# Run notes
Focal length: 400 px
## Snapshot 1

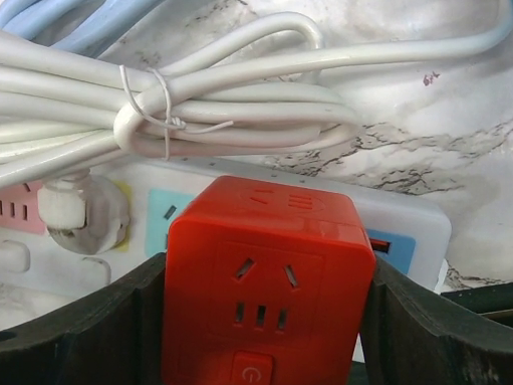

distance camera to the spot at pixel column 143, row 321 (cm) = 11
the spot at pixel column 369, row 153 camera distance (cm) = 19
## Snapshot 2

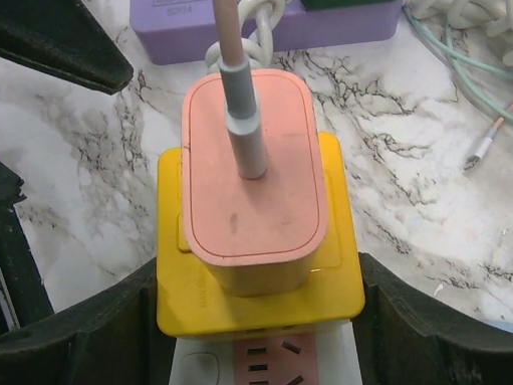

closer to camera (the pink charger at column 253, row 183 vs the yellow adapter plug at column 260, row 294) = pink charger
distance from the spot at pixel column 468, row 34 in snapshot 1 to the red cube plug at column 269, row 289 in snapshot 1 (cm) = 14
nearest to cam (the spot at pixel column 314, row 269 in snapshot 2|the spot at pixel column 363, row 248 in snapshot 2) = spot at pixel column 314, row 269 in snapshot 2
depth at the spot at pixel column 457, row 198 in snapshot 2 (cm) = 20
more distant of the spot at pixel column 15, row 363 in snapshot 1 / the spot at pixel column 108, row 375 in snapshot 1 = spot at pixel column 108, row 375 in snapshot 1
